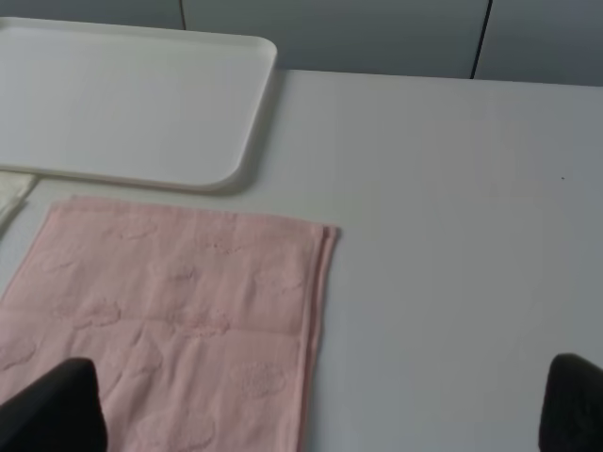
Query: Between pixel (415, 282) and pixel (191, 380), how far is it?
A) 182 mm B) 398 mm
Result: A) 182 mm
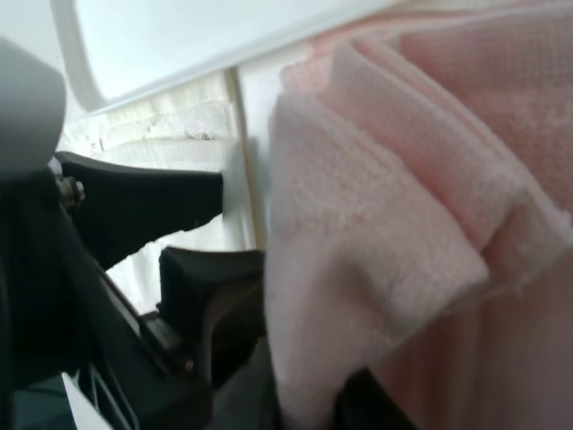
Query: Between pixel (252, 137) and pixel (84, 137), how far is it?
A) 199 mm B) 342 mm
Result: A) 199 mm
